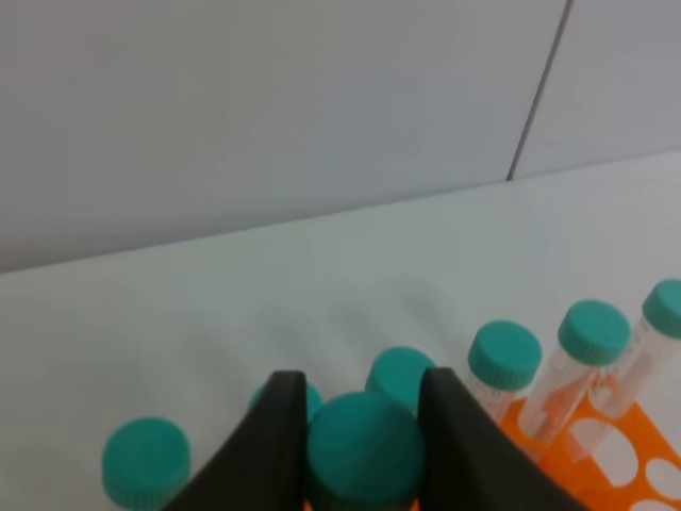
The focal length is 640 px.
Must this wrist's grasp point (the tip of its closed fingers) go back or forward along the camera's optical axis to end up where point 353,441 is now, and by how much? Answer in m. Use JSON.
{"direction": "back", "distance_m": 0.019}

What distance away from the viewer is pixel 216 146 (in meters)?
0.35

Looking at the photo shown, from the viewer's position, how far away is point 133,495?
0.476 ft

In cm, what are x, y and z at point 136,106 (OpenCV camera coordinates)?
(-10.2, -7.4, 31.4)

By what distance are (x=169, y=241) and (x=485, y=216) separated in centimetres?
20.6

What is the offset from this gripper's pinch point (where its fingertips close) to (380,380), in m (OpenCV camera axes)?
(0.006, 0.003, 0.054)

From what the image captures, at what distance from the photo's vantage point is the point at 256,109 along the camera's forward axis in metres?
0.34

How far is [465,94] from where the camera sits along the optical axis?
0.40 metres

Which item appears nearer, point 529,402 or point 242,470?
point 242,470

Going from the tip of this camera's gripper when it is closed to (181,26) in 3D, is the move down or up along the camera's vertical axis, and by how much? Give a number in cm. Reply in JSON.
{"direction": "up", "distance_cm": 13.5}

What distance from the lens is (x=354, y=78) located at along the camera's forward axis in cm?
35.3

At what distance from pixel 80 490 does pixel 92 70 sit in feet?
0.59

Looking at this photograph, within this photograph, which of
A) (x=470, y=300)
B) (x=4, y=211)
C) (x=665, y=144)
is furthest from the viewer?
(x=665, y=144)

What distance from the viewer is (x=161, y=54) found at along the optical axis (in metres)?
0.30

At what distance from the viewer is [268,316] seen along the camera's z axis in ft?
1.13

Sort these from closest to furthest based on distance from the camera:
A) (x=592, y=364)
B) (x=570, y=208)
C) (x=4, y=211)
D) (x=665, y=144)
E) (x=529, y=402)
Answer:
(x=592, y=364), (x=529, y=402), (x=4, y=211), (x=570, y=208), (x=665, y=144)

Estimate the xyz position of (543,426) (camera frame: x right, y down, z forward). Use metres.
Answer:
(0.073, 0.062, 0.241)

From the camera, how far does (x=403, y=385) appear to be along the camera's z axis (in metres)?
0.18

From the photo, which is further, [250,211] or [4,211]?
[250,211]

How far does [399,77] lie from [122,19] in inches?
5.98

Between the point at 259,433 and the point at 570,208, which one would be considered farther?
the point at 570,208

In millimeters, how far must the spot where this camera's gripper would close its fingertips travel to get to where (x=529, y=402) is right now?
137

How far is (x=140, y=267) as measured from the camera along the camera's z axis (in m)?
0.36

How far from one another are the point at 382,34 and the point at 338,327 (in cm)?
15.6

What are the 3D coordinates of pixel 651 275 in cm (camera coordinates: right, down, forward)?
(19.3, 1.0, 41.1)

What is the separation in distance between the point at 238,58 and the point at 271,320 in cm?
13.4
